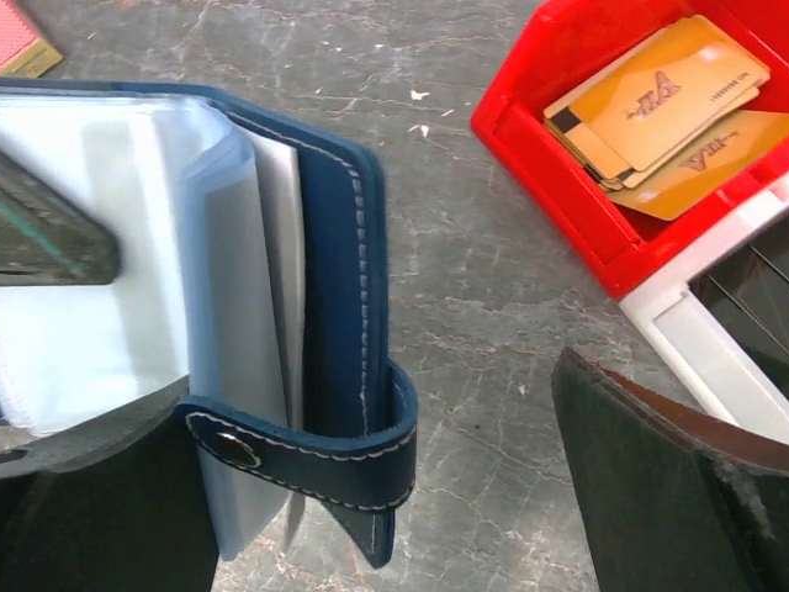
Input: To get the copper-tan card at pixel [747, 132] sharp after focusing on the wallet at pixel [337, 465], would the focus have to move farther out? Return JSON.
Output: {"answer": "yes"}
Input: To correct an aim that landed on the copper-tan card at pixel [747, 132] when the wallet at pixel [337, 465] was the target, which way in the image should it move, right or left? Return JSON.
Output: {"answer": "left"}
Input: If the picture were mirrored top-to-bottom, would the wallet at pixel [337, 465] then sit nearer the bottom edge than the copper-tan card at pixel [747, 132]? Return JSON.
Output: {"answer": "no"}
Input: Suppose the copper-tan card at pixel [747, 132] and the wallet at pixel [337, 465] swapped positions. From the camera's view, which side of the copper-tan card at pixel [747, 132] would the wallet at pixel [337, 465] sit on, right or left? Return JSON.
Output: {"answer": "right"}
